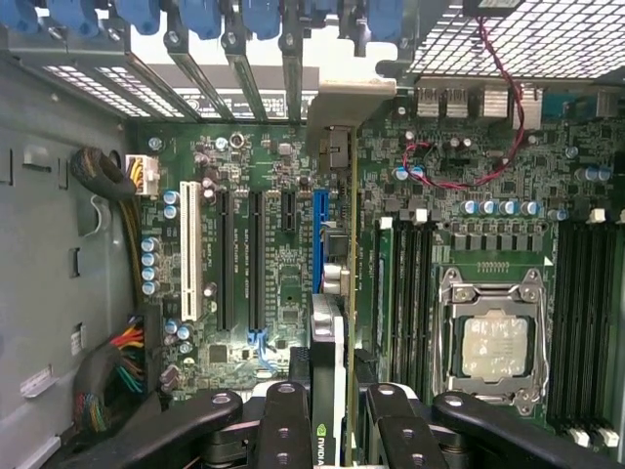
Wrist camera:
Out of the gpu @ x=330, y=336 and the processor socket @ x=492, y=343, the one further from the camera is the processor socket.
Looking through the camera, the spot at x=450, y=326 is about 253 mm away.
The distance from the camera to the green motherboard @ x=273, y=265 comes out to 250 mm.
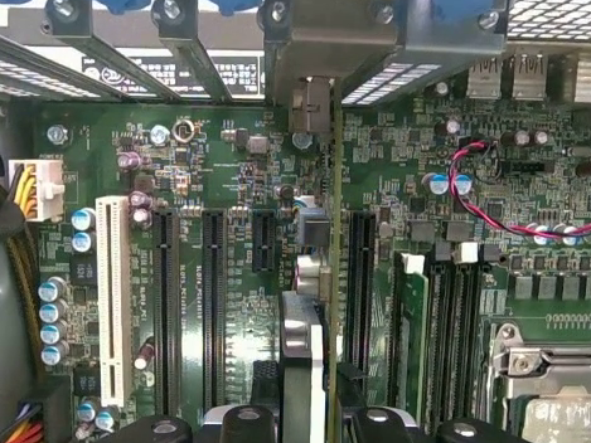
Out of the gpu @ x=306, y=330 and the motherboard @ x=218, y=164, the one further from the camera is the motherboard.
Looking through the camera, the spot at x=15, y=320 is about 199 mm away.
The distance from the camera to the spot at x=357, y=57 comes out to 106 mm.
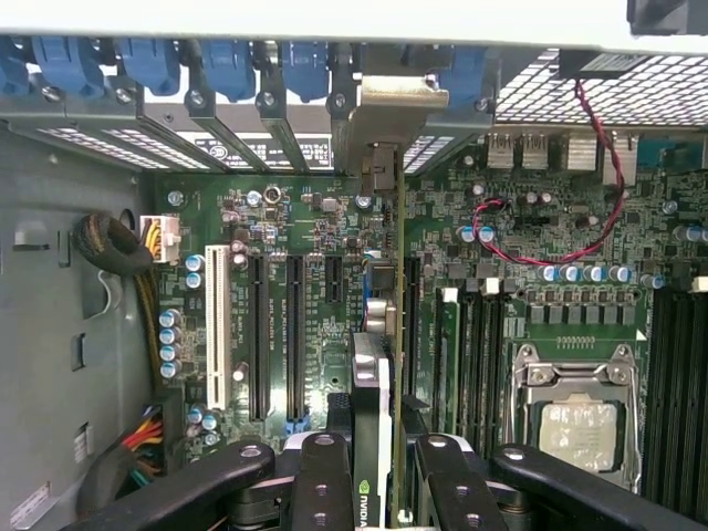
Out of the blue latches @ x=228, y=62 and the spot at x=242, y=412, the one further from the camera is the spot at x=242, y=412.
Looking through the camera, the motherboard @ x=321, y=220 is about 235 mm away.
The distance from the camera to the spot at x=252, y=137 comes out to 157 mm.
